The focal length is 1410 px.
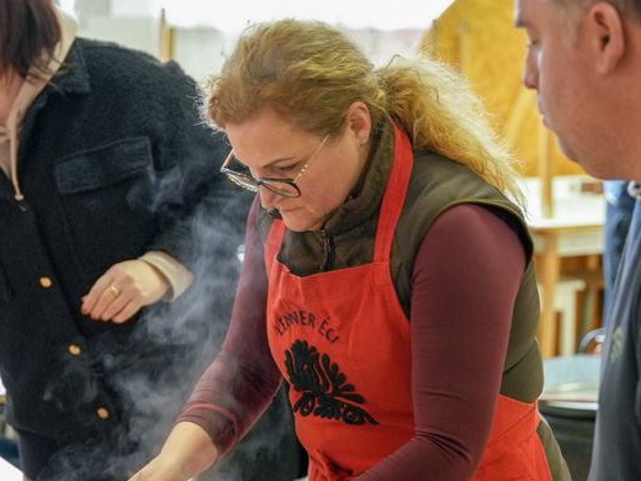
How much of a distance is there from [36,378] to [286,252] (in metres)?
0.74

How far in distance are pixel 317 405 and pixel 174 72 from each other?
921mm

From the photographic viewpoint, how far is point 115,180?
244 centimetres

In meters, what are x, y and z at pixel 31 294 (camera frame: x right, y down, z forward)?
(-0.50, 0.09, 2.46)

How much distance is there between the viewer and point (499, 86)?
254 inches

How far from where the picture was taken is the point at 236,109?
5.88 feet

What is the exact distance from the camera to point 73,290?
247 centimetres

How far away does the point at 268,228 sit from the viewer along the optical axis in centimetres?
206

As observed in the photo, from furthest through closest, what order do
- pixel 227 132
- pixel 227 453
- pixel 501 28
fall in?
pixel 501 28
pixel 227 453
pixel 227 132

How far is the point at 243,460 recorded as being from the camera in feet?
8.14

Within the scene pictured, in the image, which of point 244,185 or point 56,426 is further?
point 56,426

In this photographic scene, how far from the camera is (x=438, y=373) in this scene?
1687 mm

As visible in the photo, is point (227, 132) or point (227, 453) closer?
point (227, 132)

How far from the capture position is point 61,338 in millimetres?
2462

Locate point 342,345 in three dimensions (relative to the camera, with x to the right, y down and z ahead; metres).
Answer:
(0.03, 0.14, 1.84)

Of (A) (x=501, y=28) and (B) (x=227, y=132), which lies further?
(A) (x=501, y=28)

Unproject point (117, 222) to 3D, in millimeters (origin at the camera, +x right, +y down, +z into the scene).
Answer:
(-348, -30, 2448)

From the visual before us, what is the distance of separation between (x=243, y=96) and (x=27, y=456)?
42.7 inches

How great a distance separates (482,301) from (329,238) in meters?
0.26

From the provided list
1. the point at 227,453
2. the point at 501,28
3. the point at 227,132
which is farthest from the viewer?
the point at 501,28

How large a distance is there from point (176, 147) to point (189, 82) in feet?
0.57

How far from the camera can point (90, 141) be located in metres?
2.45

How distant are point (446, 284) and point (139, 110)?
96cm
